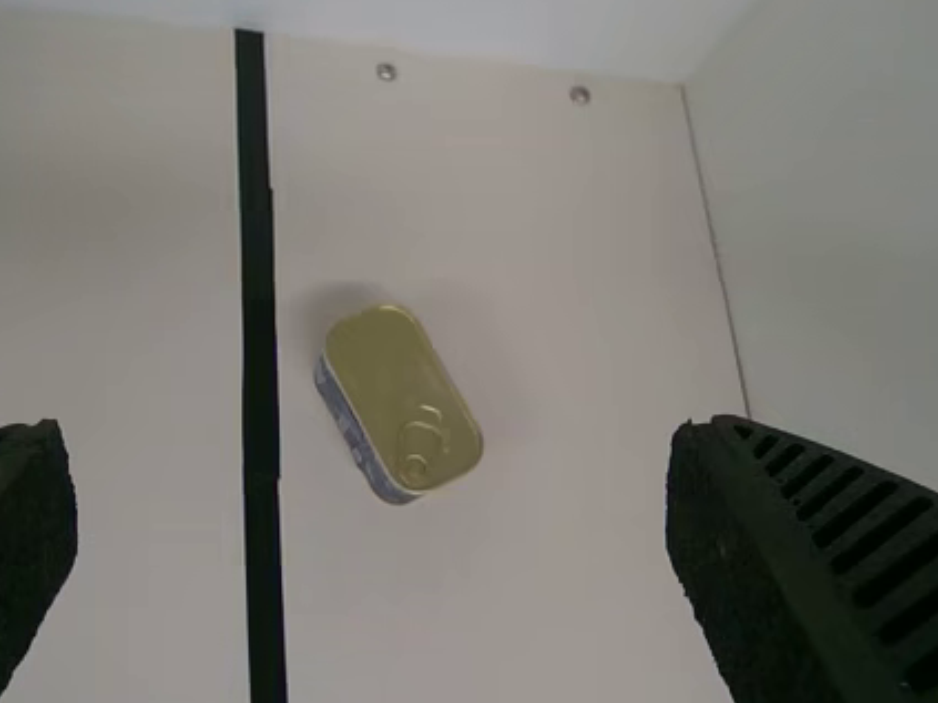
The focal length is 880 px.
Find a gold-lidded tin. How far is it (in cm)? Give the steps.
Pixel: (400, 411)
Endpoints: (351, 318), (438, 485)
Apparent span = √((438 - 351)² + (485 - 318)²) = 188 px
Real span ≈ 9.7 cm
Depth = focal length · real span / apparent span = 880 · 9.7 / 188 = 45.4 cm
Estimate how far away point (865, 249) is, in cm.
47.9
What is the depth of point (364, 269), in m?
0.52
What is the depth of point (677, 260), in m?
0.59
